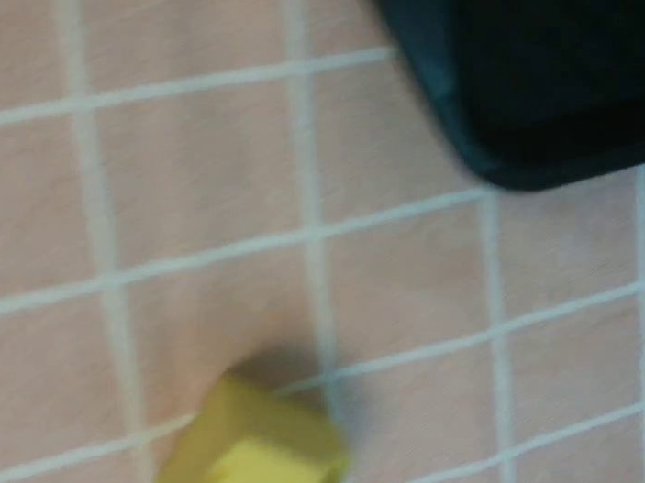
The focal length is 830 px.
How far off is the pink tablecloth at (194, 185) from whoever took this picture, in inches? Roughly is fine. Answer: roughly 8in
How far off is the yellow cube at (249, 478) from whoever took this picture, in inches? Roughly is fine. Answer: roughly 7in
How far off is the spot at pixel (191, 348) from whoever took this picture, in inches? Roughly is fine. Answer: roughly 8in
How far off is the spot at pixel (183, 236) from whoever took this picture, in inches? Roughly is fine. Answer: roughly 8in
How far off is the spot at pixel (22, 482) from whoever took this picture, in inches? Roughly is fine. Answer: roughly 8in
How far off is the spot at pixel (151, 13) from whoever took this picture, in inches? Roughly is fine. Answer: roughly 8in
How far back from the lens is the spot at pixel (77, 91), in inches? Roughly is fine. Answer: roughly 8in
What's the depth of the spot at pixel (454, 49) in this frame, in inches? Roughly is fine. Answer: roughly 8in
